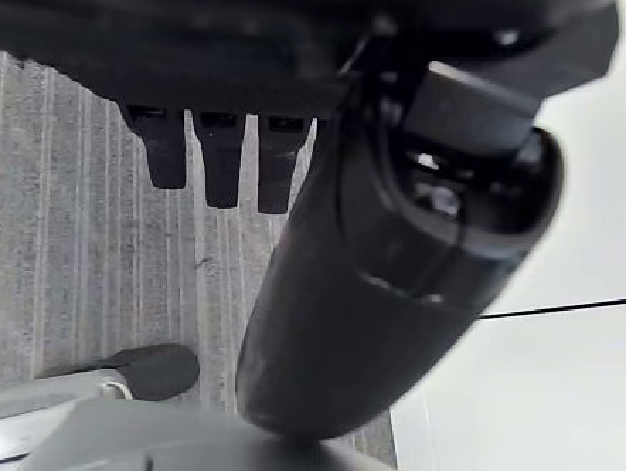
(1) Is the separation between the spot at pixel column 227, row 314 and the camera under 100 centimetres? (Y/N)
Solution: Y.
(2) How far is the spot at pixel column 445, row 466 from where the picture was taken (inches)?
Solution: 22.9 inches, roughly.
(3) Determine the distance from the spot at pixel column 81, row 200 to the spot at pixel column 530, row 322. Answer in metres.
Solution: Approximately 0.572 metres.
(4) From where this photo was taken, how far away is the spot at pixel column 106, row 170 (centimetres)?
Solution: About 60.5 centimetres from the camera.
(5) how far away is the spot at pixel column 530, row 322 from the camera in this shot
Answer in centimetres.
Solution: 43.9 centimetres or so.
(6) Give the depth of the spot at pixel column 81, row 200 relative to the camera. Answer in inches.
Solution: It's 23.0 inches away.
